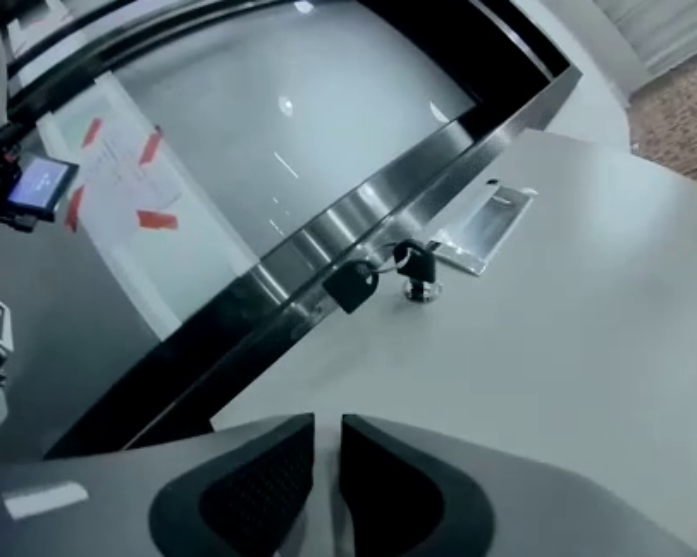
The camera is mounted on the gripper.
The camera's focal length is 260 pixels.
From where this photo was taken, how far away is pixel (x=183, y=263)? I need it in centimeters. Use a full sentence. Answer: The camera's distance to pixel (x=183, y=263) comes out to 42.5 cm.
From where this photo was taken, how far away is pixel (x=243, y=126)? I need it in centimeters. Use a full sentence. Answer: Seen from the camera, pixel (x=243, y=126) lies at a depth of 50.7 cm.
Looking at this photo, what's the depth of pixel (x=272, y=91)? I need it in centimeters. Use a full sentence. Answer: The depth at pixel (x=272, y=91) is 54.4 cm.
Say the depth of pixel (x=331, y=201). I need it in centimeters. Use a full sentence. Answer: Relative to the camera, pixel (x=331, y=201) sits at a depth of 53.8 cm.
